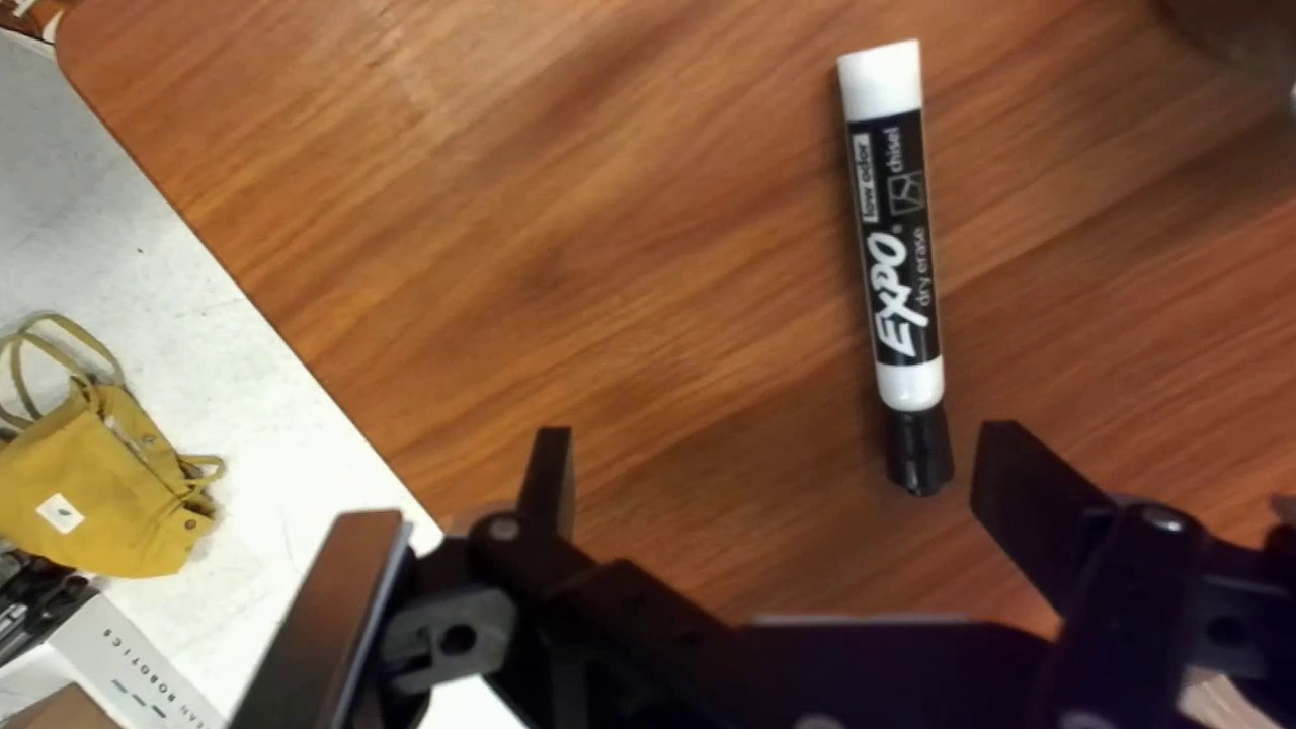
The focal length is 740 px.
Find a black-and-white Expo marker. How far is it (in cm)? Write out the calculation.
Pixel: (896, 243)
Endpoints: (877, 46), (914, 496)
Span in pixels = sqrt((914 - 877)^2 + (496 - 46)^2) = 452 px
Actual span ≈ 12.3 cm
Distance from the camera = focal length * actual span / span in pixels = 740 * 12.3 / 452 = 20.1 cm
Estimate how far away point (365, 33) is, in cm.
19.1
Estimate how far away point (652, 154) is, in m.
0.199
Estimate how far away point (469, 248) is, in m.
0.210
